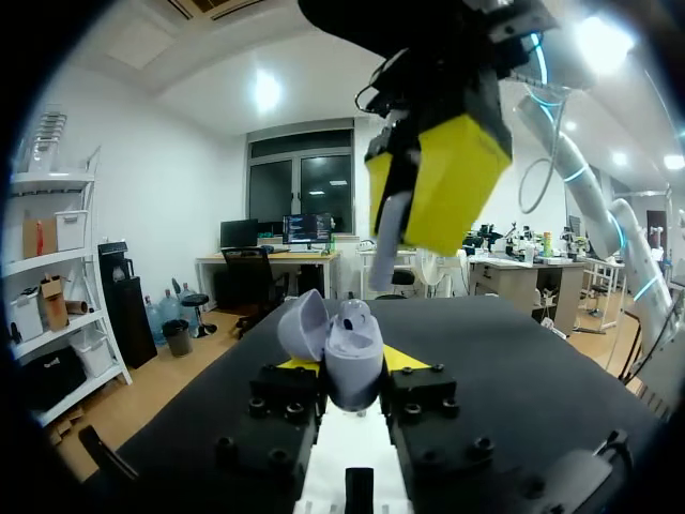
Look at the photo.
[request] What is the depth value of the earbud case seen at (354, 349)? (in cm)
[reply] Estimated at 9.0 cm.
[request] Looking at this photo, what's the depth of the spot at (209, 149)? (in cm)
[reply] Roughly 229.1 cm.
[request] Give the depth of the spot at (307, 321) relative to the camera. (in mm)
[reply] Approximately 96 mm.
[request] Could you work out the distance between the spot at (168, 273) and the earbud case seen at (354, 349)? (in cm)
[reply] ~261.7 cm
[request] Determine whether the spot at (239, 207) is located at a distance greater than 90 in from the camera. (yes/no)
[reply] Yes
